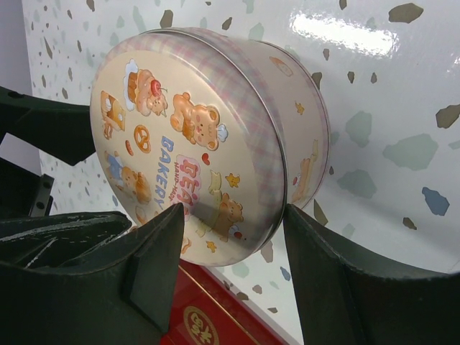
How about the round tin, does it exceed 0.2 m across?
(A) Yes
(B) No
B
